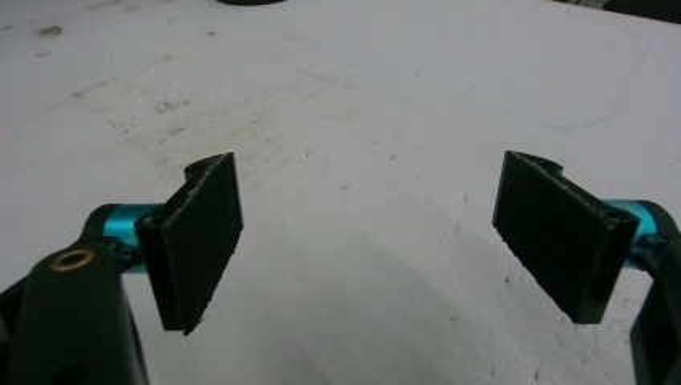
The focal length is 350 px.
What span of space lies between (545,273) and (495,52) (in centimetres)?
22.5

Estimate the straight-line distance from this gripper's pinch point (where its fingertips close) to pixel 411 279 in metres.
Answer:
0.039

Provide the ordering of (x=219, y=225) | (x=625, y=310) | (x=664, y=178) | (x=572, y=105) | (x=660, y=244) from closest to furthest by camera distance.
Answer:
(x=660, y=244) < (x=219, y=225) < (x=625, y=310) < (x=664, y=178) < (x=572, y=105)

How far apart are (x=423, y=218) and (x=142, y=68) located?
0.242m

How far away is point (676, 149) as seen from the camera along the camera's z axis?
7.04 inches

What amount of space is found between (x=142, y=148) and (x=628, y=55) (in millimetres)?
332

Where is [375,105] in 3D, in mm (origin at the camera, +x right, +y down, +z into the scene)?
(22, -54, 217)

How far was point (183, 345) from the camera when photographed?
119 mm

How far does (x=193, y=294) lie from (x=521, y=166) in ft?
0.290

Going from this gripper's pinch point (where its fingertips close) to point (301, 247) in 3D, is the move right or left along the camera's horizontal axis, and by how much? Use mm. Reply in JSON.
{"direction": "left", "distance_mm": 25}

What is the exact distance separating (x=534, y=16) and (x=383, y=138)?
22.2 cm

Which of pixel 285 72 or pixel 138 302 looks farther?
pixel 285 72

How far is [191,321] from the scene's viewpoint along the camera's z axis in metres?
0.075

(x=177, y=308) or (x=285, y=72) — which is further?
(x=285, y=72)

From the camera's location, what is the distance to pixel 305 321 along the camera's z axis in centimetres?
12.4

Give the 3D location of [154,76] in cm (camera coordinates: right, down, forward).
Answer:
(-13.5, -8.5, 25.4)

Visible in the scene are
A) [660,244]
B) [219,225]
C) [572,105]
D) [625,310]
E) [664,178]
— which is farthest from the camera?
[572,105]

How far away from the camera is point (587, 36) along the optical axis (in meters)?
0.274

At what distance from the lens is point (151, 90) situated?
23.9cm

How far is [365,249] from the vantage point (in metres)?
0.144

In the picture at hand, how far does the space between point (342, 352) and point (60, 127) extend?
0.717ft

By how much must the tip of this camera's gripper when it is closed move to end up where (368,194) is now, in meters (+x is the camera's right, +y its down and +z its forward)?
(0.005, -0.005, 0.052)

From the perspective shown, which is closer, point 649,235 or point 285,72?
point 649,235

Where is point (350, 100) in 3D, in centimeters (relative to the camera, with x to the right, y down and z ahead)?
(0.7, -5.8, 22.2)

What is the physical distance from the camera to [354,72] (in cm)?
24.6

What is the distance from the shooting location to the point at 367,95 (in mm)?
225

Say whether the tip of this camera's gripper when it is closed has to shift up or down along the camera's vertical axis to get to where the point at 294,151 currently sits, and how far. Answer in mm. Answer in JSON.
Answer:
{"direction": "up", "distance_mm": 28}
